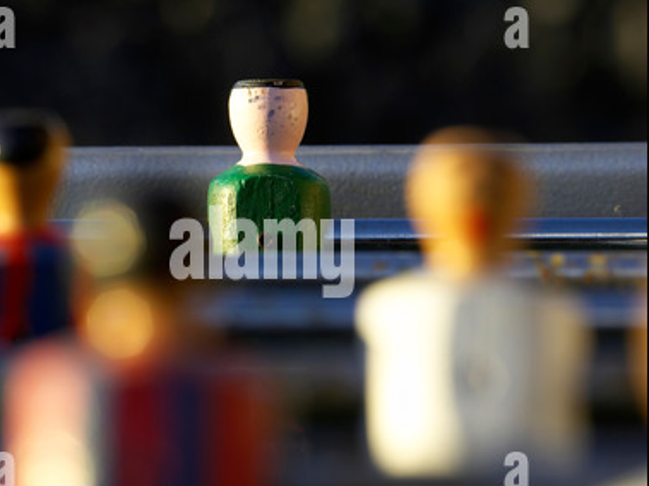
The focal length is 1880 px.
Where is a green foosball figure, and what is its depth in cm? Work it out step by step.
Location: (267, 173)
Opposite edges: (264, 248), (271, 79)
Apparent size = √((271 - 264)² + (248 - 79)²) = 169 px
True size ≈ 4.6 cm
Depth = focal length × true size / apparent size = 1880 × 4.6 / 169 = 51.2 cm
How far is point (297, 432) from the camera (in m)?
0.373
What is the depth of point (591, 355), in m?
0.373
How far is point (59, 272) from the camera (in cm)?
37.9
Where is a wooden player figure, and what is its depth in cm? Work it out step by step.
Location: (470, 331)
Opposite edges: (456, 129), (476, 471)
Apparent size = √((476 - 456)² + (471 - 129)²) = 343 px
True size ≈ 6.6 cm
Depth = focal length × true size / apparent size = 1880 × 6.6 / 343 = 36.2 cm
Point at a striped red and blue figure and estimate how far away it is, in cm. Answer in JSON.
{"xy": [7, 240], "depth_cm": 38.2}
